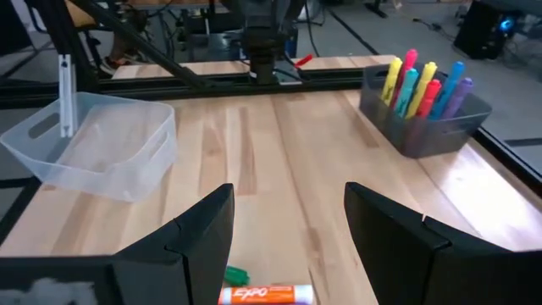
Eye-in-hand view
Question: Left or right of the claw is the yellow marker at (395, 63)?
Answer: My answer: right.

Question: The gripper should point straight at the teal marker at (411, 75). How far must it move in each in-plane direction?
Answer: Shift it 0.211 metres to the right and 0.014 metres up.

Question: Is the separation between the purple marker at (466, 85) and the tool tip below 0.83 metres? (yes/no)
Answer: Yes

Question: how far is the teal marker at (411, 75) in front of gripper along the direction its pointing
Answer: That'd be 0.349 metres.

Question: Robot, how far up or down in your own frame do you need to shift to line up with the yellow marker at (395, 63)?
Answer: That's 0.030 metres up, gripper frame.

